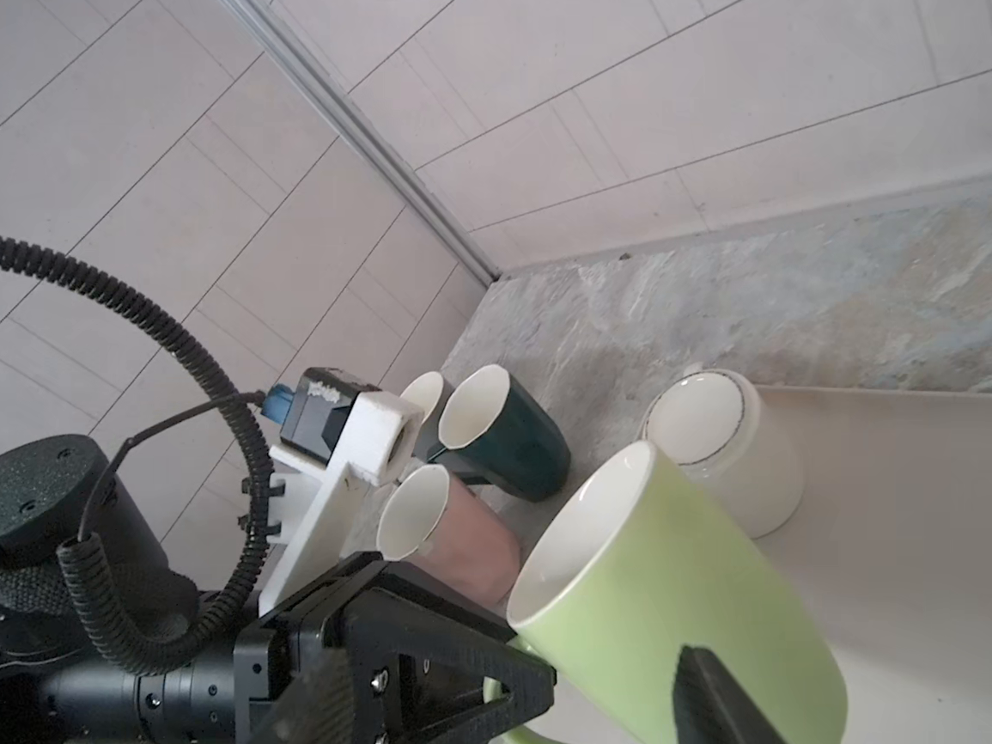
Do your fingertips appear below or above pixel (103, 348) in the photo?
Below
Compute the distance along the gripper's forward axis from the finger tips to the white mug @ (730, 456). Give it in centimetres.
Around 22.4 centimetres
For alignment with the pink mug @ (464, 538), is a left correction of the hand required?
Yes
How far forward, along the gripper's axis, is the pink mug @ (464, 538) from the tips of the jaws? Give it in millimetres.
Around 290 millimetres
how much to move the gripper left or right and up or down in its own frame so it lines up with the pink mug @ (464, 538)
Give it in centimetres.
3.0 centimetres left, 24.6 centimetres down
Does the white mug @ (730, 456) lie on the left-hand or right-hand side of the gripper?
Right
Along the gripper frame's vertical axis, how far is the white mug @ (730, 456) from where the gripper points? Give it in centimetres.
12.5 centimetres down
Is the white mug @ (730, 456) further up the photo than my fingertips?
Yes
